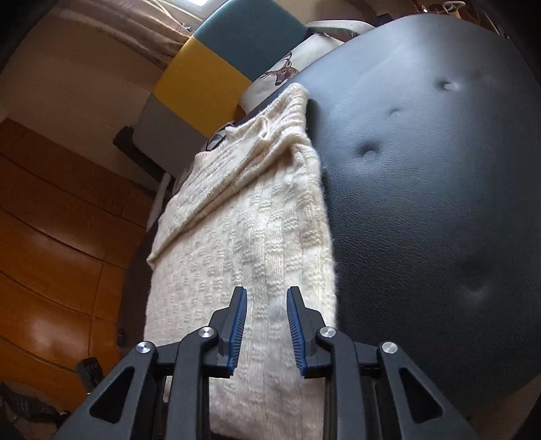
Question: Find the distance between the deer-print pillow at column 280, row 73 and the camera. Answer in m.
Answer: 0.583

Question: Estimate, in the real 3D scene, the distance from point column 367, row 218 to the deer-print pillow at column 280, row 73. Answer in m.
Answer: 0.727

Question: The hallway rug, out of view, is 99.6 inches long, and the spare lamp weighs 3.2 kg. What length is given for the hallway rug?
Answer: 99.6 inches

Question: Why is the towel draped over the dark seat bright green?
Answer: It isn't green; it's cream or off-white.

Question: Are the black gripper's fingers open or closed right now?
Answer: They are open, with a gap between them.

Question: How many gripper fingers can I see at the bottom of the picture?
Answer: Two fingers.

